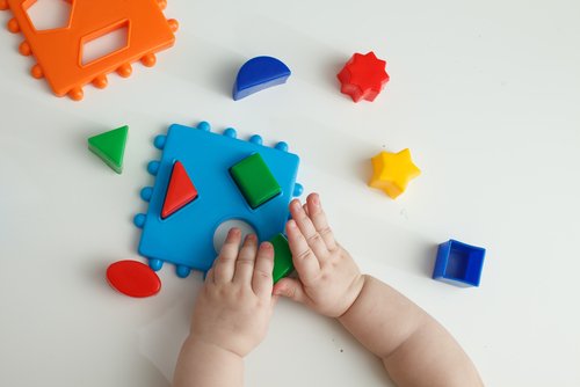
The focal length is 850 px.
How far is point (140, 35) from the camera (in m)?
0.694
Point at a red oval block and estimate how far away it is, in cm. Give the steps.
Location: (133, 278)
Edges: (107, 270), (160, 287)
Span in the image = sqrt((160 - 107)^2 + (287 - 270)^2) = 56 px
Physical span ≈ 4.2 cm
Depth = focal length * physical span / span in the image = 850 * 4.2 / 56 = 63.8 cm
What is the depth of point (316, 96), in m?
0.727
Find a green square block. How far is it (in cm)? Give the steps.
Location: (255, 180)
Edges: (243, 160), (267, 201)
Span in the image = sqrt((267 - 243)^2 + (201 - 160)^2) = 48 px
Physical span ≈ 3.7 cm
Depth = focal length * physical span / span in the image = 850 * 3.7 / 48 = 65.5 cm
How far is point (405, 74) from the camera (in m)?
0.757
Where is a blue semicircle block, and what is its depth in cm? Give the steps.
Location: (259, 75)
Edges: (233, 88), (285, 65)
Span in the image = sqrt((285 - 233)^2 + (88 - 65)^2) = 57 px
Physical span ≈ 4.7 cm
Depth = focal length * physical span / span in the image = 850 * 4.7 / 57 = 70.1 cm
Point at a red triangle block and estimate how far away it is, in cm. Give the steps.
Location: (178, 191)
Edges: (169, 216), (185, 168)
Span in the image = sqrt((185 - 169)^2 + (216 - 168)^2) = 51 px
Physical span ≈ 3.9 cm
Depth = focal length * physical span / span in the image = 850 * 3.9 / 51 = 65.0 cm
